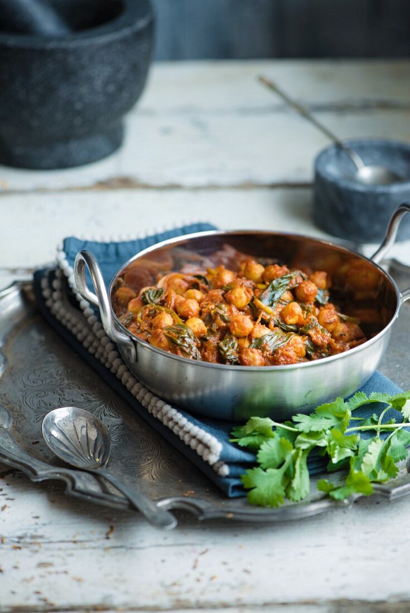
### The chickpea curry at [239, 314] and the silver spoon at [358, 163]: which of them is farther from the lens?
That would be the silver spoon.

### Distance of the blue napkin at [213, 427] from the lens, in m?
Close to 0.612 metres.

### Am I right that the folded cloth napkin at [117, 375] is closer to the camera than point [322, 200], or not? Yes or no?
Yes.

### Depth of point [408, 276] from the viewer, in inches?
That's 29.7 inches.

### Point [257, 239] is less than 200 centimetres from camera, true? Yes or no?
Yes.

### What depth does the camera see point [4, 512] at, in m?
Roughly 0.588 metres from the viewpoint.

